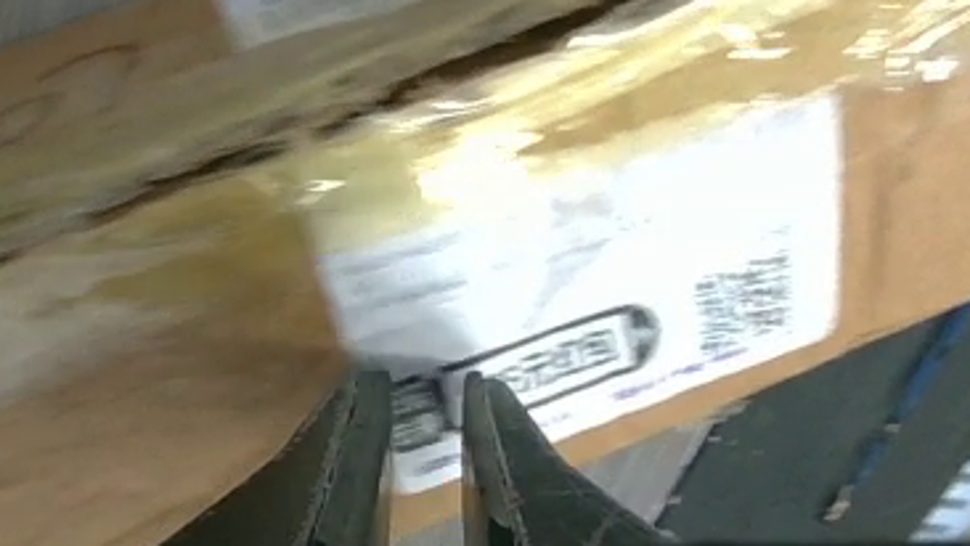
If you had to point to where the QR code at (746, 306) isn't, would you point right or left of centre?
left

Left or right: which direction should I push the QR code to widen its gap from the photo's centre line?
right

